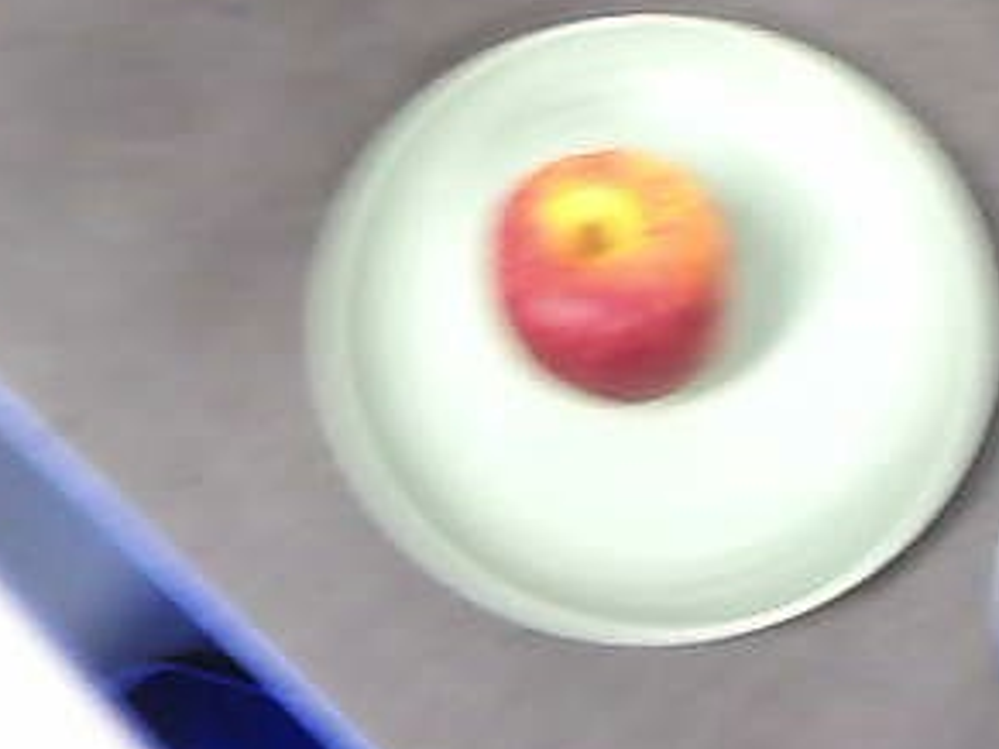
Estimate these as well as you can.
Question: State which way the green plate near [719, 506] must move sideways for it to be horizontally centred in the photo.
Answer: left

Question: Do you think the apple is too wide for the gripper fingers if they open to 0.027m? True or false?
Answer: true

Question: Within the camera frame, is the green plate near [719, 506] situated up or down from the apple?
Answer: down

